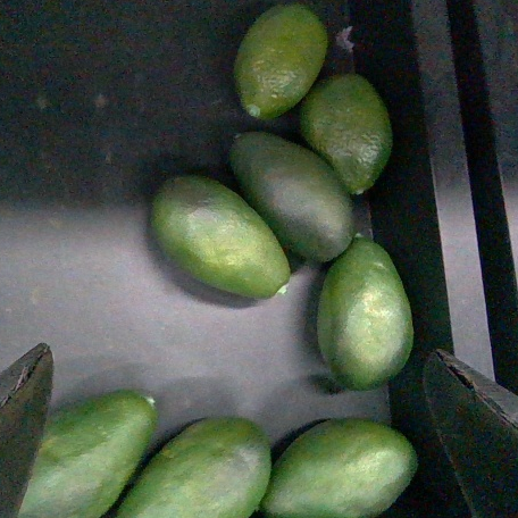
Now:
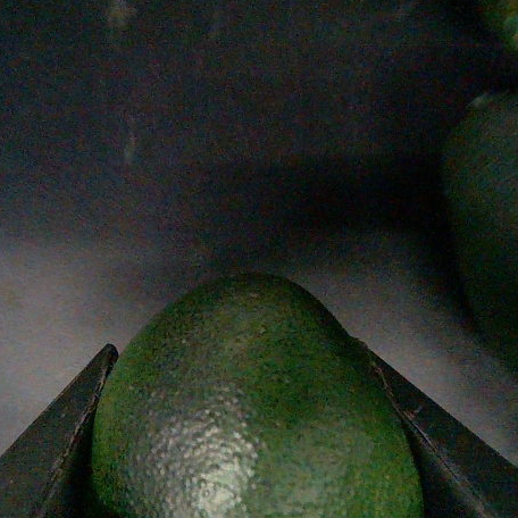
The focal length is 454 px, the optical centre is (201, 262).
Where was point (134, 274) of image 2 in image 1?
[111, 205]
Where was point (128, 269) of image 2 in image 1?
[108, 203]
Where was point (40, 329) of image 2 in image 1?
[67, 232]
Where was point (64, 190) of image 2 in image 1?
[75, 169]
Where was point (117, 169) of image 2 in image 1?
[100, 159]
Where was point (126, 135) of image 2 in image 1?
[103, 145]
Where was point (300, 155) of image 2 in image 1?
[180, 152]
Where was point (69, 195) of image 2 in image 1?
[78, 171]
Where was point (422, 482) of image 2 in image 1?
on the gripper
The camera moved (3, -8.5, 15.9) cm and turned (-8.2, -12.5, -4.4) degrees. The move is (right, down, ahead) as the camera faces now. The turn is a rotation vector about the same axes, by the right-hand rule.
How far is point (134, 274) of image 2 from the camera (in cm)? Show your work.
Same point in image 1: (111, 205)
Lens distortion: small
Without the rotation = (111, 205) rotated by (8.2, 12.5, 4.4) degrees = (217, 136)
Disparity in y = 136 − 274 = -138 px
Pixels from centre = 136 − 262 = -126 px
Depth = (focal length × move down − pixels from centre × move ahead) ÷ disparity = (454 × (-8.5) − (-126) × 15.9) ÷ (-138) = (-3859 − (-2003.4)) ÷ (-138) = -1855.6 ÷ (-138) = 13.4 cm
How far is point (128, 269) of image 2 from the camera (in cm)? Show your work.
Same point in image 1: (108, 203)
Lens distortion: small
Without the rotation = (108, 203) rotated by (8.2, 12.5, 4.4) degrees = (214, 134)
Disparity in y = 134 − 269 = -135 px
Pixels from centre = 134 − 262 = -128 px
Depth = (focal length × move down − pixels from centre × move ahead) ÷ disparity = (454 × (-8.5) − (-128) × 15.9) ÷ (-135) = (-3859 − (-2035.2)) ÷ (-135) = -1823.8 ÷ (-135) = 13.5 cm
